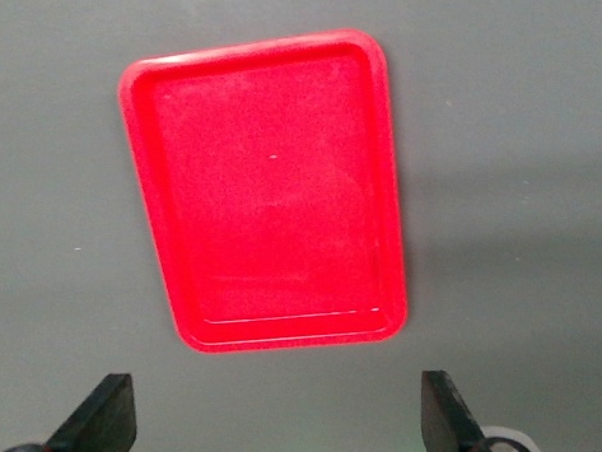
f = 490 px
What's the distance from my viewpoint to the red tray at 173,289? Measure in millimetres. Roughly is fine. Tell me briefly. Around 567 millimetres.
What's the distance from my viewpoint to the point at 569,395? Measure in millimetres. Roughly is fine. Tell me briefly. Around 579 millimetres.
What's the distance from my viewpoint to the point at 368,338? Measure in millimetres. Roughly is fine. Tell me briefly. Around 551 millimetres.
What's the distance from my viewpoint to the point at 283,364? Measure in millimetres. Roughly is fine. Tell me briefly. Around 603 millimetres.
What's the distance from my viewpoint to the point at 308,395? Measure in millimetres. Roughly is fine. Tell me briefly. Around 614 millimetres.
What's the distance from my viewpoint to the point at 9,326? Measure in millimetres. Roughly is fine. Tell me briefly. Around 624 millimetres.
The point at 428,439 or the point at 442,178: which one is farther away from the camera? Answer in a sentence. The point at 442,178 is further away.
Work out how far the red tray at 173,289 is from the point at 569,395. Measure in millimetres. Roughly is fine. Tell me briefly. About 482 millimetres, straight-line.
